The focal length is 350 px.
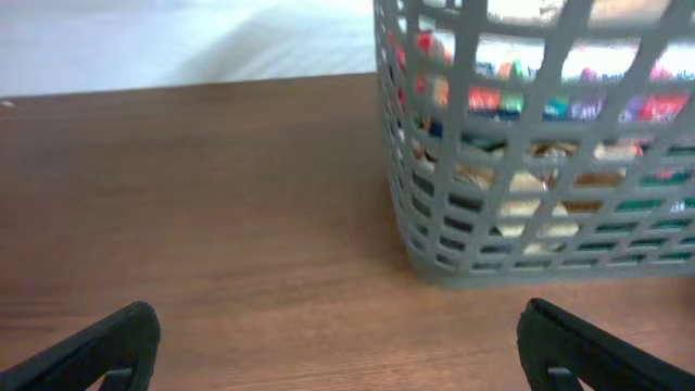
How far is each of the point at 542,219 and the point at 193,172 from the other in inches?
14.57

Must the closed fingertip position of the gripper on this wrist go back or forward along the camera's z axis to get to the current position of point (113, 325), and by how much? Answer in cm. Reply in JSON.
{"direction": "back", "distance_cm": 2.1}

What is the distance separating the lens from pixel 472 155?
180 millimetres

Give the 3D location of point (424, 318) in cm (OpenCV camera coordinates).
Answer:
(6.1, 9.9, 28.5)

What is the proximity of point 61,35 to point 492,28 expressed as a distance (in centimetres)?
63.5

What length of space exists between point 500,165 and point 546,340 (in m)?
0.110

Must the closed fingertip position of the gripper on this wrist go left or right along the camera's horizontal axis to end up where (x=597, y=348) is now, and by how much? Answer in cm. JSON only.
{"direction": "right", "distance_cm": 5.2}

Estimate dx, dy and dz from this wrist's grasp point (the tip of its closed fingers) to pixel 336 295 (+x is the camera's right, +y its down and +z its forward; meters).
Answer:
(-0.010, 0.051, 0.206)

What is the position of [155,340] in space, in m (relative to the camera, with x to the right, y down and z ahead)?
(-0.051, 0.038, 0.092)

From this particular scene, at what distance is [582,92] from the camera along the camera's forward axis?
14.5cm

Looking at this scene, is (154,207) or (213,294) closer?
(213,294)

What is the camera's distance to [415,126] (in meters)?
0.195

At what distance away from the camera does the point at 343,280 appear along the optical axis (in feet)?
1.022

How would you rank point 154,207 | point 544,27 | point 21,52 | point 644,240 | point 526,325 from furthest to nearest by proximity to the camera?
point 21,52, point 154,207, point 644,240, point 544,27, point 526,325

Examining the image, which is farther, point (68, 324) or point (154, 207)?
point (154, 207)

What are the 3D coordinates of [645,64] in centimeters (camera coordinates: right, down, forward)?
(11.7, -5.2, 13.7)

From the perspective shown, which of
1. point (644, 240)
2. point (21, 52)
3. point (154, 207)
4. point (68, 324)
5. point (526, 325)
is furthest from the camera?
point (21, 52)

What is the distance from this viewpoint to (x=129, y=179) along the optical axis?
0.412m

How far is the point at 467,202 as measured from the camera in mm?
211

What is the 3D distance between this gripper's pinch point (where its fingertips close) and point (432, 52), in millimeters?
123

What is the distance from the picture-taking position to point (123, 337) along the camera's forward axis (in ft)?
0.250

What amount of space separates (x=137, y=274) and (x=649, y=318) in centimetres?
43.7

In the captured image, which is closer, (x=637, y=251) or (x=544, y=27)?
(x=544, y=27)

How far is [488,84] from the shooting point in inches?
5.79

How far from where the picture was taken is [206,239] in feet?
1.135

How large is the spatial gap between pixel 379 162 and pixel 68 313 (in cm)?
33.6

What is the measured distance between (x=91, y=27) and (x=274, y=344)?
0.541 meters
